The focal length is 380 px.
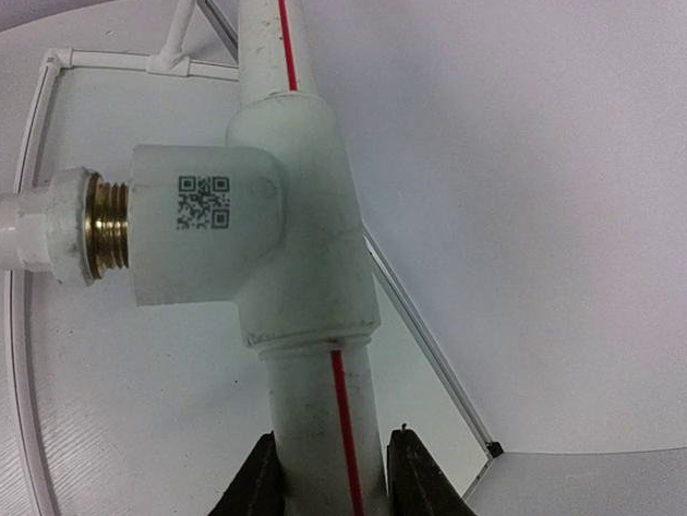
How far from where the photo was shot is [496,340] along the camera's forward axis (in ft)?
1.78

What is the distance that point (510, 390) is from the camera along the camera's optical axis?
1.846ft

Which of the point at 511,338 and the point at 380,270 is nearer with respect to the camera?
the point at 511,338

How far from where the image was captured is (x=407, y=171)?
1.738ft

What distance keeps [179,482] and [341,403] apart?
1.355ft

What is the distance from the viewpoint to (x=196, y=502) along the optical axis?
0.36 meters

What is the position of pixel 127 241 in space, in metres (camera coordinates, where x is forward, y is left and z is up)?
(0.069, 0.045, 0.003)

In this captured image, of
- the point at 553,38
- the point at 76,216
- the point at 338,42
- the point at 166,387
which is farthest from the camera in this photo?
the point at 338,42

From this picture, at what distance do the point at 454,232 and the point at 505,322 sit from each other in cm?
15.5

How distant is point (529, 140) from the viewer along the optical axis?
0.38 meters

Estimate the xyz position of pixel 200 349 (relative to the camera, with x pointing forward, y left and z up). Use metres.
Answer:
(0.426, 0.174, -0.112)

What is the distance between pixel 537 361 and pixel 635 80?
16.04 inches

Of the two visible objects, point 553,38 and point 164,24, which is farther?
point 164,24

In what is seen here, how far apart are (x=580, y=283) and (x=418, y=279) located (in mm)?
268

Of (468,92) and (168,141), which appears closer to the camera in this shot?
(468,92)

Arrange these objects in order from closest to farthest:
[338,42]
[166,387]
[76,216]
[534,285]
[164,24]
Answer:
[76,216] < [166,387] < [534,285] < [338,42] < [164,24]

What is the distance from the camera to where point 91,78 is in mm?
445

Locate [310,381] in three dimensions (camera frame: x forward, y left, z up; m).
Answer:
(0.075, 0.007, -0.025)

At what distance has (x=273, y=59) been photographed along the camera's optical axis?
0.10m

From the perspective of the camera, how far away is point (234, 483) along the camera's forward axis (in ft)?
0.22

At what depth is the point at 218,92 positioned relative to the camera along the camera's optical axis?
0.56 meters

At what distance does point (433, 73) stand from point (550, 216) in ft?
0.75

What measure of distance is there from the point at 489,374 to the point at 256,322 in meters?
0.60
